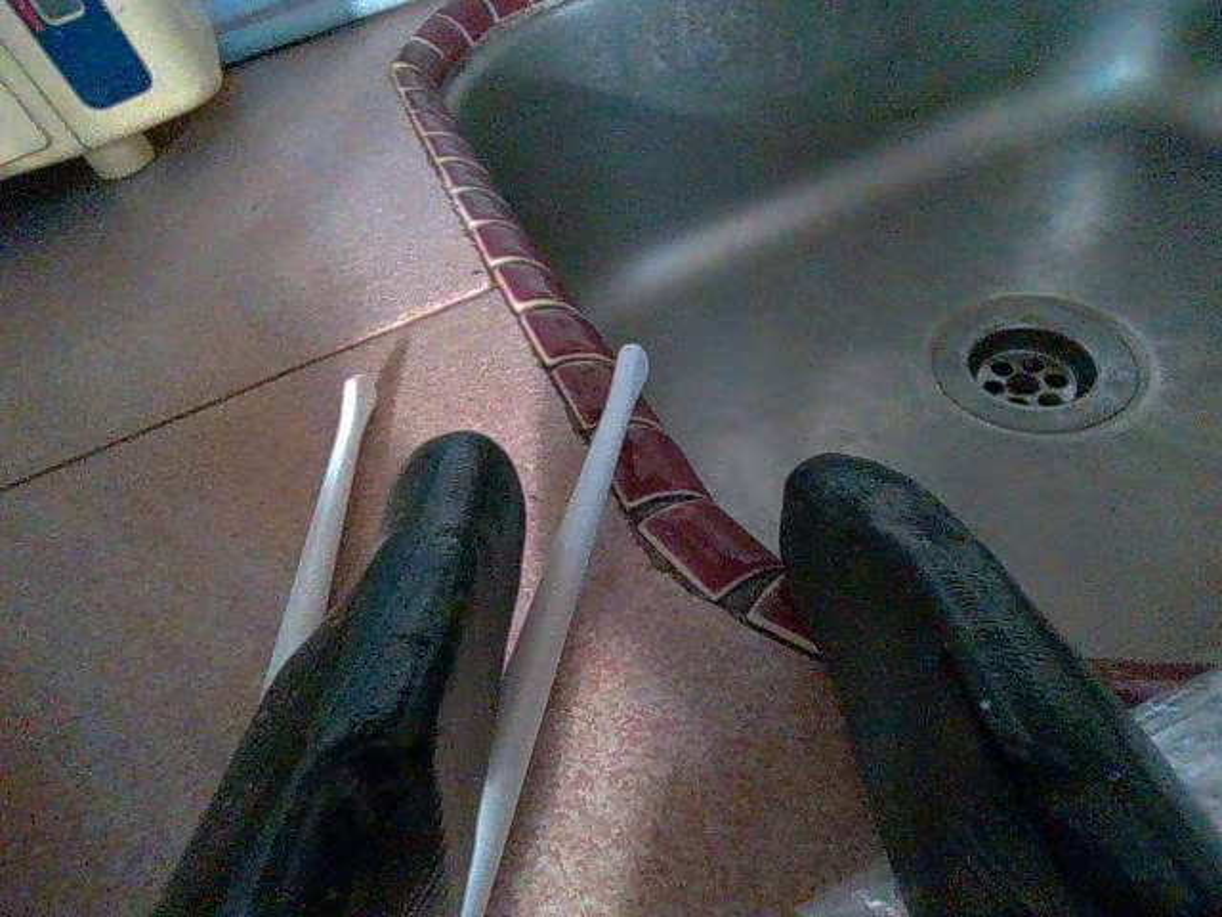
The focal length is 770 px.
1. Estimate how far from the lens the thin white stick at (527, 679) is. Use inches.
4.0 in
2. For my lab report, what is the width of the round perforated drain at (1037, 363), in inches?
3.2 in
